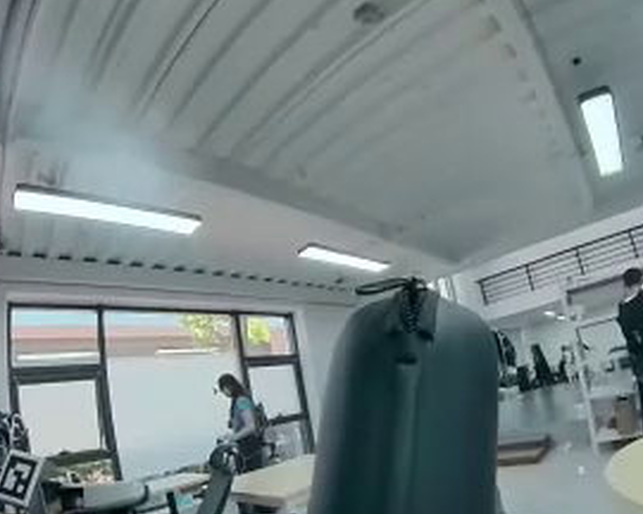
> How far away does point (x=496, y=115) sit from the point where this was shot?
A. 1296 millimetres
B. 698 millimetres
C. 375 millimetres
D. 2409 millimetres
D
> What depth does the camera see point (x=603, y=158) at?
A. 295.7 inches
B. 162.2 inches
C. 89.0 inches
C
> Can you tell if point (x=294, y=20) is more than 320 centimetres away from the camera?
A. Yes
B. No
B
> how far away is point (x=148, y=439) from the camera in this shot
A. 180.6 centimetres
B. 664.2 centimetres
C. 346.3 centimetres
C
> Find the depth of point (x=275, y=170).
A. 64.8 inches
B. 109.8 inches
B
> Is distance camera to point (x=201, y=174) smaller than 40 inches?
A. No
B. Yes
A
